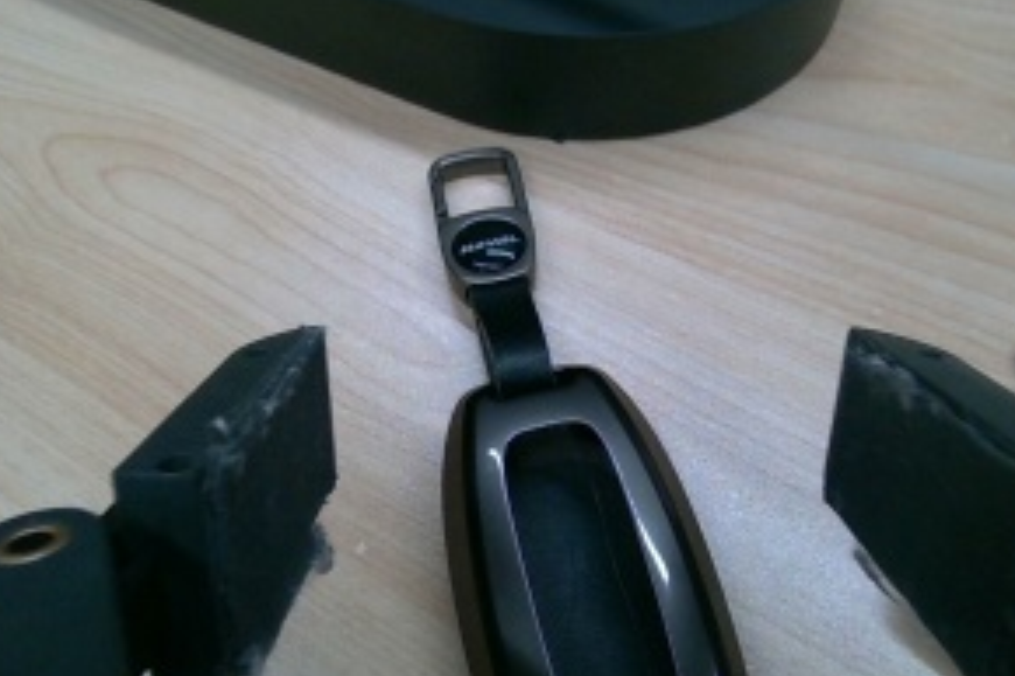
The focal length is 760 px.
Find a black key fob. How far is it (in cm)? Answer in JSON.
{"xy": [596, 625], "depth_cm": 11.3}
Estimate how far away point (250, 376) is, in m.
0.086
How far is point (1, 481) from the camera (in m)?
0.145
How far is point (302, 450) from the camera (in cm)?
9.0
